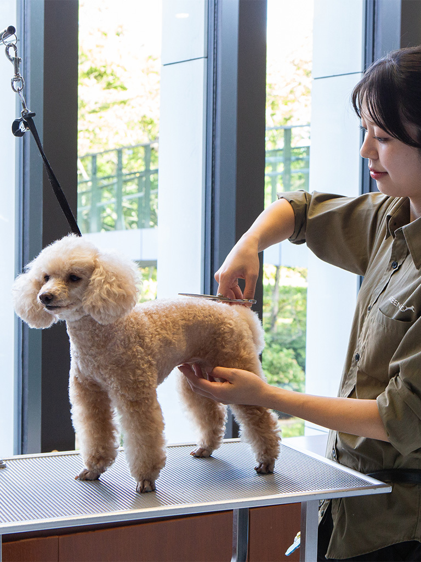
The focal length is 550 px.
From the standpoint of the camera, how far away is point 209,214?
2.04 metres

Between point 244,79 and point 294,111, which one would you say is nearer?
point 244,79

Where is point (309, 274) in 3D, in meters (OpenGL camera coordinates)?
(0.49, 0.03, -2.72)

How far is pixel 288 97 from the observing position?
259 cm

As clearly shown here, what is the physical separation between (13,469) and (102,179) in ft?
4.19

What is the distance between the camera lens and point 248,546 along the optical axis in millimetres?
1578

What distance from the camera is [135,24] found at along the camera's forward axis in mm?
2070

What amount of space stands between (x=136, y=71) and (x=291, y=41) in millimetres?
760

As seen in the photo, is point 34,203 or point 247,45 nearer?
point 34,203

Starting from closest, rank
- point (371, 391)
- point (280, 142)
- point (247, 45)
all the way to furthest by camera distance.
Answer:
1. point (371, 391)
2. point (247, 45)
3. point (280, 142)

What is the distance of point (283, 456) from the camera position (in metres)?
1.34

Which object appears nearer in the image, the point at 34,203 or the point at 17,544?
the point at 17,544

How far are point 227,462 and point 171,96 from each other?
1.41 metres

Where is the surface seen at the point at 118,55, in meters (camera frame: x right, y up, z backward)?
(-0.35, 0.86, -2.12)

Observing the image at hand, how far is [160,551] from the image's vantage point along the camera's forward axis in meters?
1.43

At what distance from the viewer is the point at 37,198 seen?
1576mm

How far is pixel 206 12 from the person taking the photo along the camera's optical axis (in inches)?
79.8

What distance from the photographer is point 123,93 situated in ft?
7.22

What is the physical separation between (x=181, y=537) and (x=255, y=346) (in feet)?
1.90

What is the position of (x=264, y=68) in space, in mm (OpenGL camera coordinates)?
(194, 761, -1977)

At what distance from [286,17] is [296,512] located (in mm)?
1980

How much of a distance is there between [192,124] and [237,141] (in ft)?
0.81

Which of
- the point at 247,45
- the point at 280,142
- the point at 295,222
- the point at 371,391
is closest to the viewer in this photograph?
the point at 371,391
